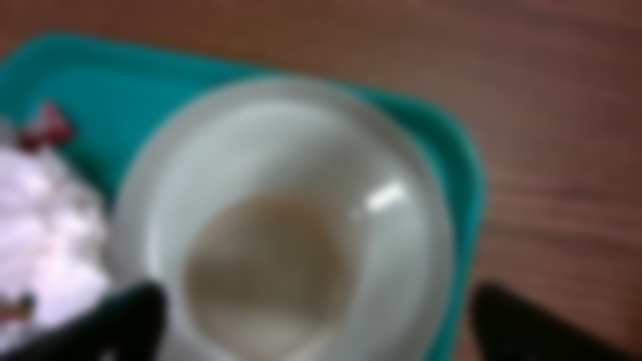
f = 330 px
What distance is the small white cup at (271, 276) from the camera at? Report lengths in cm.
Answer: 18.9
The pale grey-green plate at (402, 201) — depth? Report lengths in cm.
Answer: 17.8
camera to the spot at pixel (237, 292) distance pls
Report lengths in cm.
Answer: 19.0
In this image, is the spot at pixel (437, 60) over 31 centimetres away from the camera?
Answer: No.
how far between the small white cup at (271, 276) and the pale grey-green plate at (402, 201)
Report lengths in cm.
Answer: 8.6
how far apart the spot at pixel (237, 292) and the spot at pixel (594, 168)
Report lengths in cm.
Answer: 21.3
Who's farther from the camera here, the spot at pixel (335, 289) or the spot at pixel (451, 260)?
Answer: spot at pixel (335, 289)
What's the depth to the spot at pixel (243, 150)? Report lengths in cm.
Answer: 19.2
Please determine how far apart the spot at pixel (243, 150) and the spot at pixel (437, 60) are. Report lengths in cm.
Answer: 12.6
